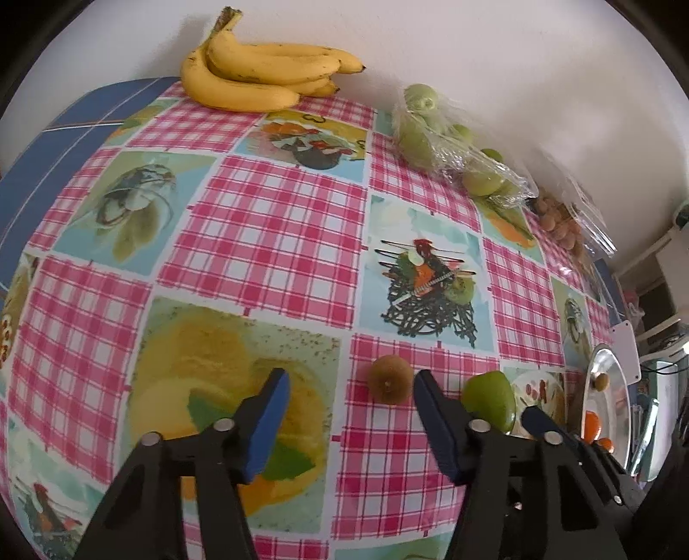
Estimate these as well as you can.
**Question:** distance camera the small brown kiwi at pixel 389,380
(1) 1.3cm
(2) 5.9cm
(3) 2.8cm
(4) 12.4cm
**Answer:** (4) 12.4cm

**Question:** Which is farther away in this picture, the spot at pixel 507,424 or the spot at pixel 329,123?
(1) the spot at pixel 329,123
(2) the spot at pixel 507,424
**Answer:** (1) the spot at pixel 329,123

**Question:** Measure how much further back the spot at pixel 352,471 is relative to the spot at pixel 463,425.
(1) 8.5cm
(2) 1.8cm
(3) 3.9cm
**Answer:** (3) 3.9cm

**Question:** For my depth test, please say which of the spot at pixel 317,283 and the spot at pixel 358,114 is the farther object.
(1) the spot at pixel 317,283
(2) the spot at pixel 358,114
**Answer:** (2) the spot at pixel 358,114

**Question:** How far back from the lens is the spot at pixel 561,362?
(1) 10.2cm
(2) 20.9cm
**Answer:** (2) 20.9cm

